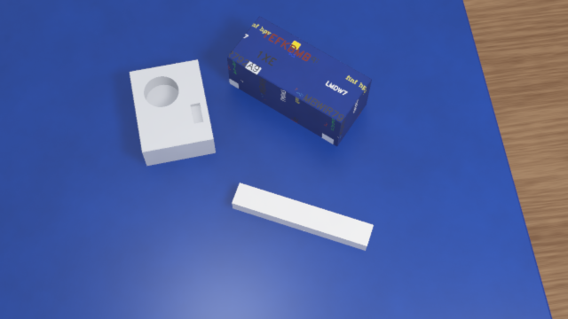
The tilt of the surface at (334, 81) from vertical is 90°.
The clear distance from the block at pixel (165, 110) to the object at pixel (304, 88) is 2.6 cm.
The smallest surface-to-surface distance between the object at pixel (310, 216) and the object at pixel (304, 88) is 6.7 cm.
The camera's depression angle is 66°.
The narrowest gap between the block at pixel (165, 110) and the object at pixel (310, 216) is 4.2 cm.
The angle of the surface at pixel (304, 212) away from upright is 90°.
